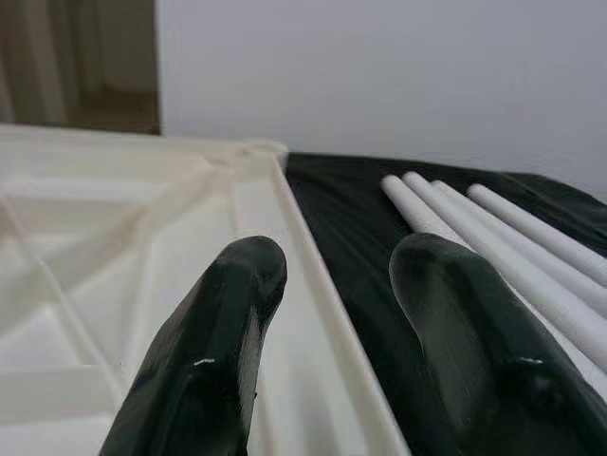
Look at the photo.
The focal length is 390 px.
From the viewpoint of this shot, is the spot at x=451, y=214 under 8.4 in away?
A) No
B) Yes
Answer: A
From the viewpoint of this shot, is the spot at x=473, y=321 under 5 in away?
A) No
B) Yes
Answer: B
From the viewpoint of this shot, is the spot at x=447, y=294 under 5 in away?
A) Yes
B) No
Answer: A
From the viewpoint of this shot, is the spot at x=474, y=267 under 6.8 in away?
A) No
B) Yes
Answer: B
From the viewpoint of this shot, is the spot at x=215, y=310 under 1 in away?
A) Yes
B) No
Answer: B
From the viewpoint of this shot, is the spot at x=533, y=245 under 7 in away?
A) No
B) Yes
Answer: A
please estimate depth for the spot at x=533, y=188
A) 37.7 in
B) 22.4 in
C) 13.3 in
Answer: B
